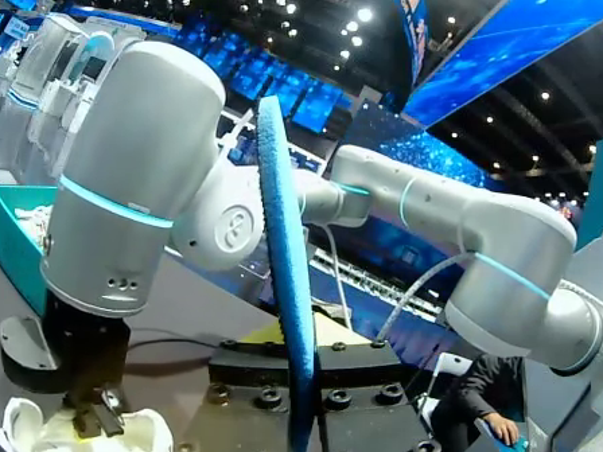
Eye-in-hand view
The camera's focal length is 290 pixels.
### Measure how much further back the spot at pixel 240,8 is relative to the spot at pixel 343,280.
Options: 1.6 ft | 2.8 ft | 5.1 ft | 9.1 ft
9.1 ft

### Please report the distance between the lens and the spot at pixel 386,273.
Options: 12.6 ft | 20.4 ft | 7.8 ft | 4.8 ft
7.8 ft

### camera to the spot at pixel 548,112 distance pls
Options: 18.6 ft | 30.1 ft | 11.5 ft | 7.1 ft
11.5 ft

